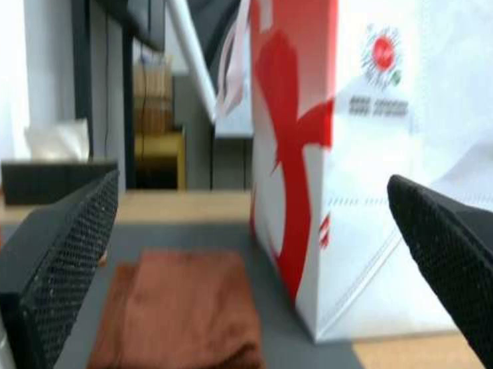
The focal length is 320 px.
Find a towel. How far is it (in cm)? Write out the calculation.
Pixel: (183, 318)
Edges: (99, 324), (258, 315)
Span in pixels = √((258 - 99)² + (324 - 315)²) = 159 px
Actual span ≈ 15.8 cm
Depth = focal length × actual span / span in pixels = 320 × 15.8 / 159 = 31.8 cm
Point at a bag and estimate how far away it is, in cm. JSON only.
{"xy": [396, 126], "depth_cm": 30.4}
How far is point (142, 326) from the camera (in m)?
0.29
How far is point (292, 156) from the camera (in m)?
0.35
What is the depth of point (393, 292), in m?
0.33
